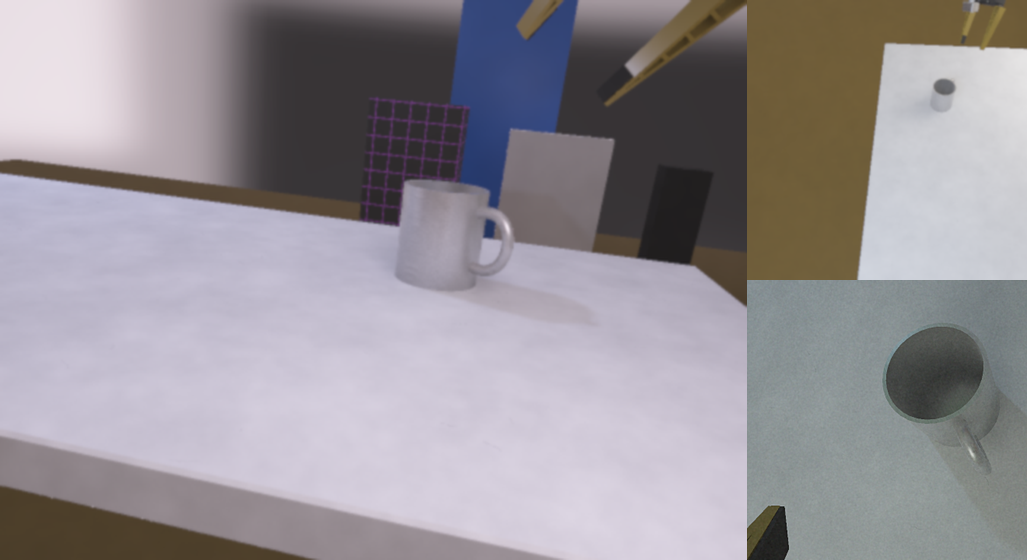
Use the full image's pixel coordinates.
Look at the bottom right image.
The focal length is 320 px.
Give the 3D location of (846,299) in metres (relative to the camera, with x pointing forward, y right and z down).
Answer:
(0.395, -0.051, -0.148)

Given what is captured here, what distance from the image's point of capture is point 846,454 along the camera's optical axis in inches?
13.29

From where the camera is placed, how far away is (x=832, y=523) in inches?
12.72

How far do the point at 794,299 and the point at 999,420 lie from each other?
0.317 meters

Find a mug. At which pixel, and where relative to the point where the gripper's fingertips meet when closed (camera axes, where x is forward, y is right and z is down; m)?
[943, 387], offset (0.208, 0.044, -0.066)

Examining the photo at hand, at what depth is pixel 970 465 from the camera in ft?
0.934

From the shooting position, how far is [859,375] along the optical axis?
357 mm

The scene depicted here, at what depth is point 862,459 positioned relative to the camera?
0.329 m

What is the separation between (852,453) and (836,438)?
0.089ft

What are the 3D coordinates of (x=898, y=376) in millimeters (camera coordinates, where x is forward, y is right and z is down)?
(262, 9, -35)

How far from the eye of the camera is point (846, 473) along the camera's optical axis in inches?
13.06

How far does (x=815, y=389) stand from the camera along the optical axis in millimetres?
377

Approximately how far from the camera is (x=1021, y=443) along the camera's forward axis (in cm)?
27.3

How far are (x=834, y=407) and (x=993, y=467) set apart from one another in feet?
0.591
